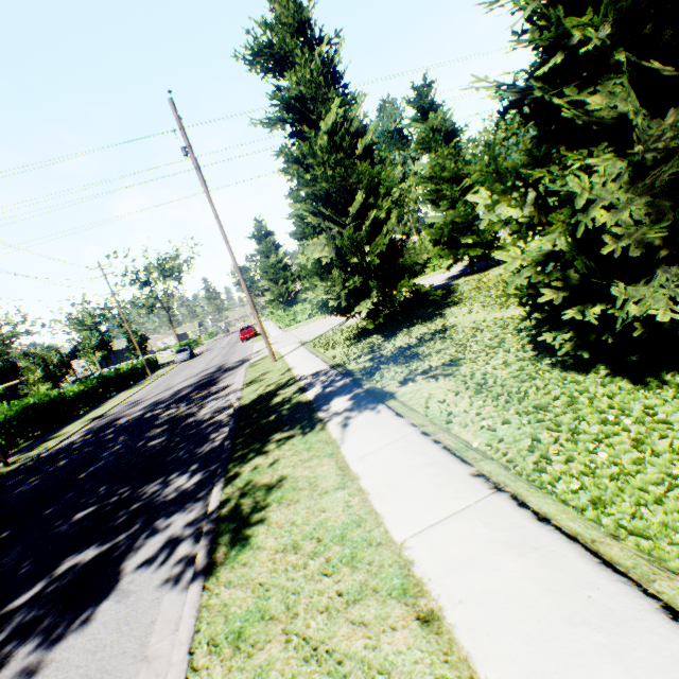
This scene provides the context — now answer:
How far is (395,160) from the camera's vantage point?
3046 inches

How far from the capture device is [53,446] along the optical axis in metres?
15.2

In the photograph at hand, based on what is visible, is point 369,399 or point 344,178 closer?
point 369,399

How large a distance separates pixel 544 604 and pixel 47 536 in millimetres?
8096

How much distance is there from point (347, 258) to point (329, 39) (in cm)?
736

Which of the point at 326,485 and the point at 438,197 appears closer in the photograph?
the point at 326,485

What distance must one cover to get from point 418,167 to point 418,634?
77.1 feet

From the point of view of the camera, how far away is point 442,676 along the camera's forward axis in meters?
2.06

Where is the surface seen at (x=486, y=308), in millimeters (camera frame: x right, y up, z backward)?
(4994, 1064, -11539)

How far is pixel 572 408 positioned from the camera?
4.27m

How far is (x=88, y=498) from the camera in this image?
7.45 m

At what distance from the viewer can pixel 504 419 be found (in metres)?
4.55

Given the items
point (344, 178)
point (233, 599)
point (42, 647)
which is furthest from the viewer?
point (344, 178)

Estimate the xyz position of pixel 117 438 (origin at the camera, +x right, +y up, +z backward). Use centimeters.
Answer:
(-805, -359, -1230)

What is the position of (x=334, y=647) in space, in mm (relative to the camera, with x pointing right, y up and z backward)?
(-34, -2216, -2441)

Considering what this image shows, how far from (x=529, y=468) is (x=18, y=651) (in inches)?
229

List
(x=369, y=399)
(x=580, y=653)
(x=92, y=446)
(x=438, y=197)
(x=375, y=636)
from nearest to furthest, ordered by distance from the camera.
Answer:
(x=580, y=653) → (x=375, y=636) → (x=369, y=399) → (x=92, y=446) → (x=438, y=197)

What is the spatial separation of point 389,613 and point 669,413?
11.8 ft

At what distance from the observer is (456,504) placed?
3365 mm

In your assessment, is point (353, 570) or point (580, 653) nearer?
point (580, 653)

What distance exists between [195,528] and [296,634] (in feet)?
9.13

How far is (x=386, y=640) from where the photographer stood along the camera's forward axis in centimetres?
237

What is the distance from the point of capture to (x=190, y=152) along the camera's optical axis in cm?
1447
